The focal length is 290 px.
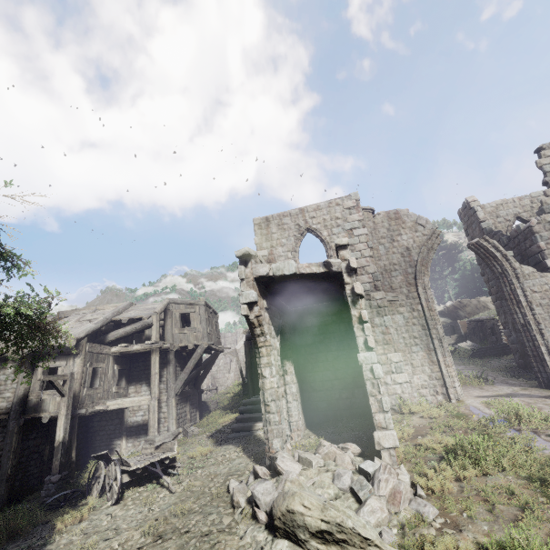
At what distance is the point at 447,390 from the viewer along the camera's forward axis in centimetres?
1223

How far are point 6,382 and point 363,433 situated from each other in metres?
15.3

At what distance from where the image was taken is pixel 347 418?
12.1 metres

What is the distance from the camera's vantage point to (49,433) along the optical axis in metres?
13.9

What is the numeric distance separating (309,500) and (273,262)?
38.3 feet

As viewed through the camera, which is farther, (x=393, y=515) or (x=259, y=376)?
(x=259, y=376)

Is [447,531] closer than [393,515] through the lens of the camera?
Yes

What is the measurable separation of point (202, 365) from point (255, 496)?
14.5m

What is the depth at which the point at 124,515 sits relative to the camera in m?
8.04

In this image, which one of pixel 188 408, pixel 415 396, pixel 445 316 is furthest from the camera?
pixel 445 316

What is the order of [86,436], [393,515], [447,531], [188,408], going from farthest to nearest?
[188,408], [86,436], [393,515], [447,531]

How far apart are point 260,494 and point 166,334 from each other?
44.8ft

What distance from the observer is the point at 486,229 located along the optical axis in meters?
17.0

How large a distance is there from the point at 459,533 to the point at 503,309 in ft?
52.8

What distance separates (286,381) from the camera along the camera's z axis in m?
11.8

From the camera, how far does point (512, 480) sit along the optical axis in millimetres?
6256

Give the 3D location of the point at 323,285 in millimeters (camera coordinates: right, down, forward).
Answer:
(1891, 422, 11428)

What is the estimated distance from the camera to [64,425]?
37.3 ft

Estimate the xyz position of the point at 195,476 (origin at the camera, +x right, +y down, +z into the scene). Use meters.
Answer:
(-2.63, 6.69, 9.79)

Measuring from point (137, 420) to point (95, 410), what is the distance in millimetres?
3419

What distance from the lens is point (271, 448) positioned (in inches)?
340

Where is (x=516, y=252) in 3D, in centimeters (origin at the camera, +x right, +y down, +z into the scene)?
(1233, -117, 1483)

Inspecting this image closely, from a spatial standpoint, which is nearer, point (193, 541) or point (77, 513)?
point (193, 541)
